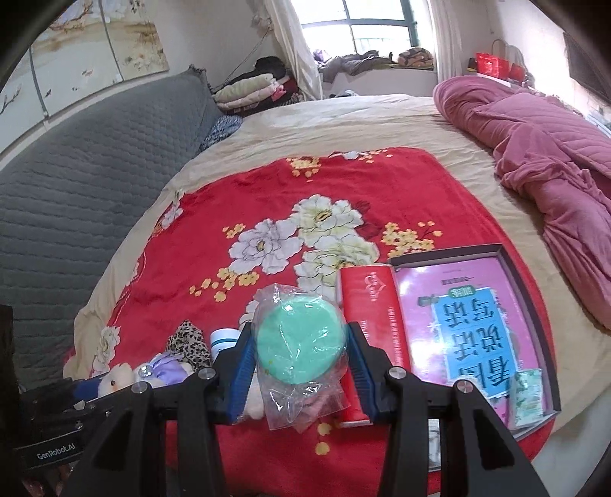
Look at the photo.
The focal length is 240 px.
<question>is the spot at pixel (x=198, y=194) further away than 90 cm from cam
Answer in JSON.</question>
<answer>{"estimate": false}</answer>
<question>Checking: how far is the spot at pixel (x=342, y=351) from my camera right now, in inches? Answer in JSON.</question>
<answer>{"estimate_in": 4.0}</answer>
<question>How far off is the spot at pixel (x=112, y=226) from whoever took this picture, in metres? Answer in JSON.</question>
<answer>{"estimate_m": 0.647}</answer>
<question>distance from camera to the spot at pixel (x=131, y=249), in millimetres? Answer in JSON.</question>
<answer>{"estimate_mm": 620}</answer>
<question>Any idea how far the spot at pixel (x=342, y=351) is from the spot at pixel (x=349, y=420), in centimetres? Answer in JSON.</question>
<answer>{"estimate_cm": 12.2}</answer>
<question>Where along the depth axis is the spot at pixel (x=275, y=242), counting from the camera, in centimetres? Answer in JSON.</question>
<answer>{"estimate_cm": 47.1}</answer>
